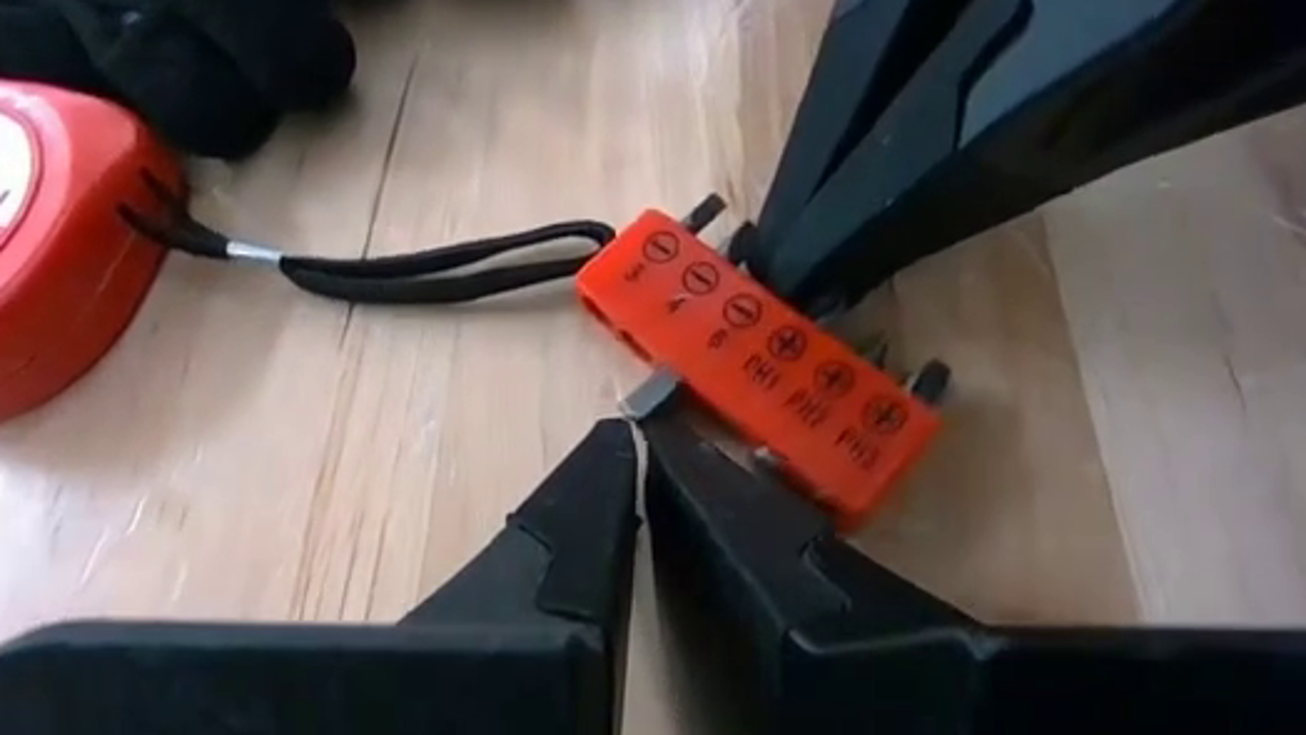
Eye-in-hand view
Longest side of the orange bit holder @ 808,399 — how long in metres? approx. 0.047 m
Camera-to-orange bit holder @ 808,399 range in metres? approx. 0.100 m
